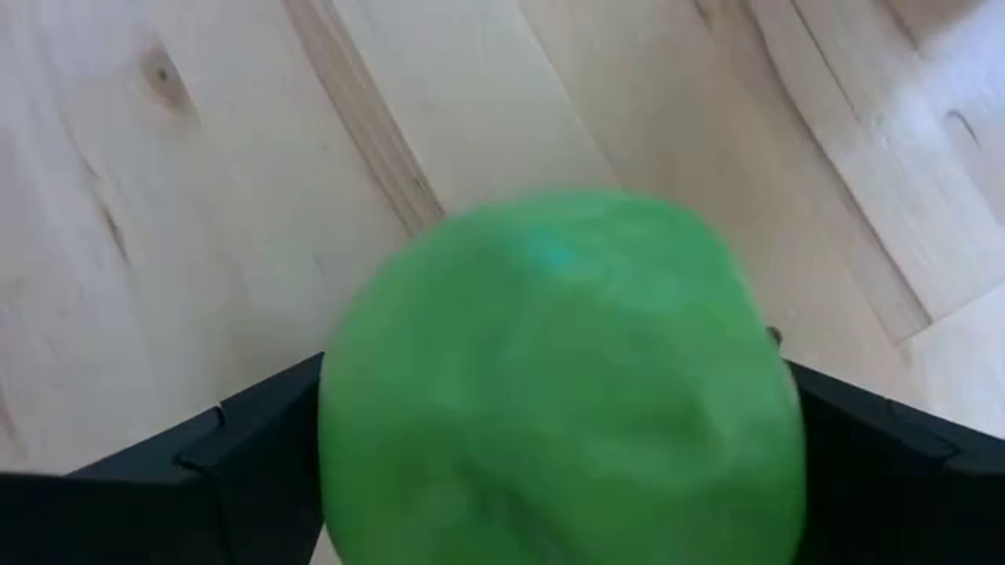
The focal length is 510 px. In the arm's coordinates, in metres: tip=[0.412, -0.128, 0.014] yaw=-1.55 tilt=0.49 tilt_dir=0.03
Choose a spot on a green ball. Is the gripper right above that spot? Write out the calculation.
Green ball: pixel (562, 424)
Spot straight below the gripper: (548, 366)
Gap right in the picture ≈ -0.002 m
Gap up in the picture ≈ -0.006 m
Picture right, in the arm's axes = (cos(yaw), sin(yaw)) = (cos(-1.55), sin(-1.55)) = (0.021, -1.000)
Picture up, in the arm's axes = (-sin(yaw), cos(yaw)) = (1.000, 0.021)
Move = gap right × picture right + gap up × picture up = -0.002 × (0.021, -1.000) + (-0.006) × (1.000, 0.021) = (-0.006, 0.002) m
New position = tip + move = (0.412, -0.128) + (-0.006, 0.002) = (0.406, -0.126) m
Distance to move = √((-0.006)² + 0.002²) = 0.006 m
Lined up (within 0.02 m)? 0.006 < 0.02, so yes
